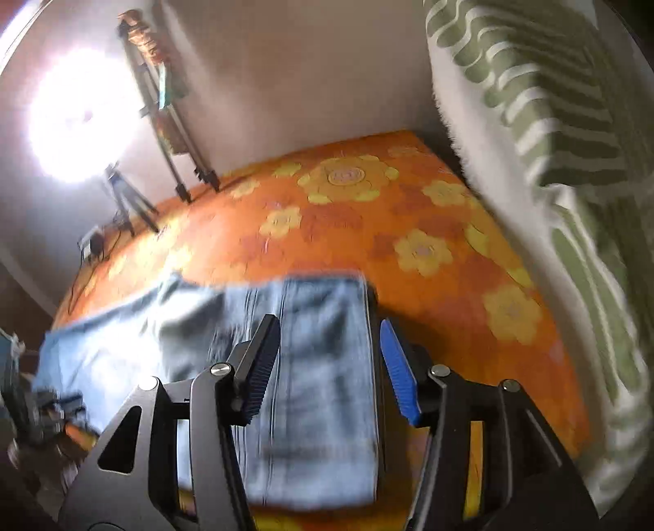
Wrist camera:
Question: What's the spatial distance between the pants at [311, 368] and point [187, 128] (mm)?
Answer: approximately 567 millimetres

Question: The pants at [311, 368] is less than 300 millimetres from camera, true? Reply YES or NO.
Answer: YES

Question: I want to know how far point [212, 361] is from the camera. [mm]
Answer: approximately 197 millimetres

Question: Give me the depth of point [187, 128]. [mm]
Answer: approximately 465 millimetres

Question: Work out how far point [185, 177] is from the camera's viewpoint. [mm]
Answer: approximately 558 millimetres

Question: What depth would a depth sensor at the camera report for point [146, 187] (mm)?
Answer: approximately 557 millimetres

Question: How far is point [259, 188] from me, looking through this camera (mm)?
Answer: approximately 461 millimetres

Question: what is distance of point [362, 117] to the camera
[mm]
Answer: approximately 492 millimetres

